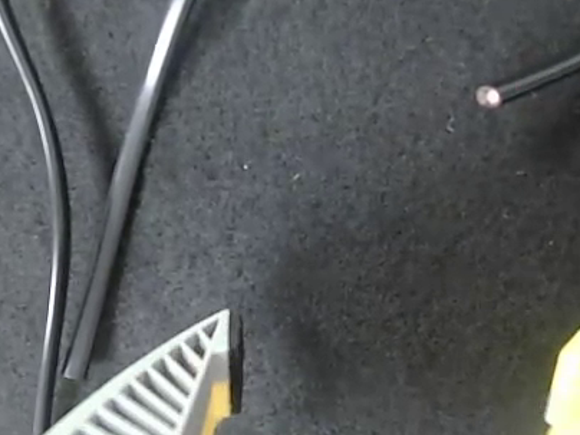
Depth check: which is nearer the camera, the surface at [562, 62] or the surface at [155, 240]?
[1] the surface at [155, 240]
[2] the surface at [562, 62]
[2] the surface at [562, 62]
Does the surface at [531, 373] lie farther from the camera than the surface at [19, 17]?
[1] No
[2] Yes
[1] No
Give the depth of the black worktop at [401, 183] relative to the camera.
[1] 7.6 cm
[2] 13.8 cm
[2] 13.8 cm
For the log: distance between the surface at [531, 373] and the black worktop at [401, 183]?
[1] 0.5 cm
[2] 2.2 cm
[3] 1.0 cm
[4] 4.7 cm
[4] 4.7 cm
